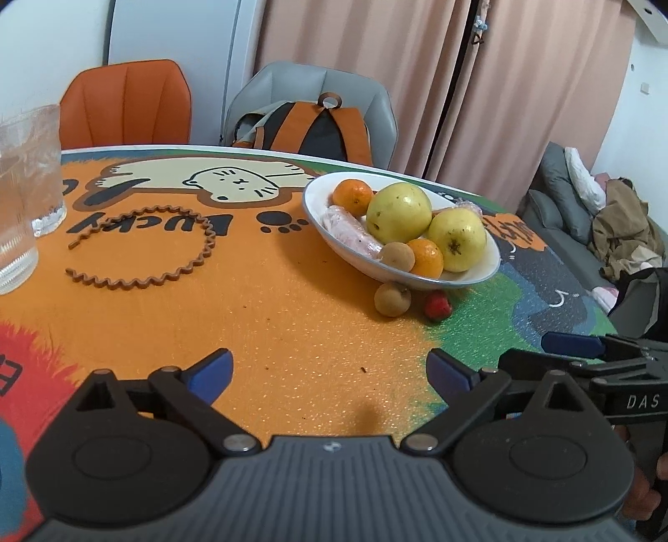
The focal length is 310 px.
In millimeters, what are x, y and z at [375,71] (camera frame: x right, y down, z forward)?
(217, -998, 1252)

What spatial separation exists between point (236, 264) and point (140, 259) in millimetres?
84

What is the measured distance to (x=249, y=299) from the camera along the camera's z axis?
220 mm

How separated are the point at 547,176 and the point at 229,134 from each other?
1.99m

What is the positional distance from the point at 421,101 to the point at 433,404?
1.57 metres

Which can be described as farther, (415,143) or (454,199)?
(415,143)

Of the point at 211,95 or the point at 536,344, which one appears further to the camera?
the point at 211,95

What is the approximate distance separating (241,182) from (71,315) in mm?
265

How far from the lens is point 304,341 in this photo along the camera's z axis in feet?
0.66

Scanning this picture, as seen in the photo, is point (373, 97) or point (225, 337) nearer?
point (225, 337)

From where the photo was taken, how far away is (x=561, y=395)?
7.3 cm

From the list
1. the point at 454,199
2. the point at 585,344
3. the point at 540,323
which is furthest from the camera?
the point at 454,199

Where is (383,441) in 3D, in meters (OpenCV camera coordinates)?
(0.011, 0.036, 0.060)

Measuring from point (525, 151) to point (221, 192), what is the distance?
196.7 centimetres

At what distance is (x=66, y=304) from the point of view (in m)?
0.17

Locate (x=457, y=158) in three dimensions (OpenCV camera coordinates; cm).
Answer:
(71.2, -66.9, 155.3)

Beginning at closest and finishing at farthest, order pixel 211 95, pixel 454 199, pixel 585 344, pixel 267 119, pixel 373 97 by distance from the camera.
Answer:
1. pixel 585 344
2. pixel 454 199
3. pixel 267 119
4. pixel 373 97
5. pixel 211 95

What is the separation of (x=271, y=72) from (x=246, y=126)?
0.21 m

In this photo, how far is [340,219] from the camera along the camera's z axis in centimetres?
27.0

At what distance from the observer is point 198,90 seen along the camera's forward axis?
2.772ft

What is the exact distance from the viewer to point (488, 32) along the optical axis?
3.500ft

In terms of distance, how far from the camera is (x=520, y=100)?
1.34m

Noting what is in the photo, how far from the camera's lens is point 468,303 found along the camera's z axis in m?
0.27
